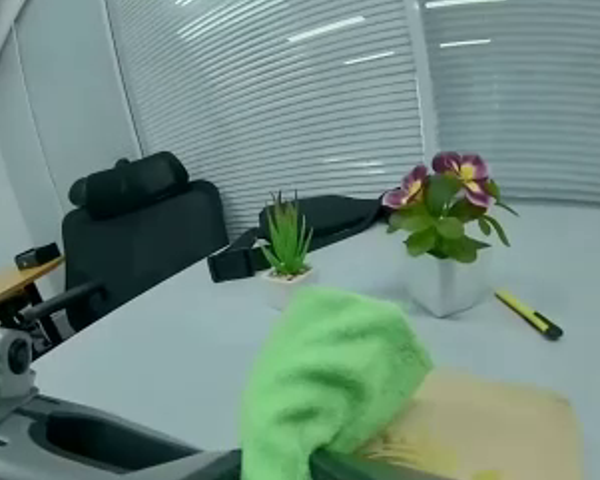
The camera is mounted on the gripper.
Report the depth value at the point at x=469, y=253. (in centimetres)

23.0 cm

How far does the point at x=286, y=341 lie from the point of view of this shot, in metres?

0.113 m

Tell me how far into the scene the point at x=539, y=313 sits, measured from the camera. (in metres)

0.237 m

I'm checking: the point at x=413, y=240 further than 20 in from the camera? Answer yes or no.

no

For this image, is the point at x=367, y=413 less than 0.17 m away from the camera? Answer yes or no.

yes

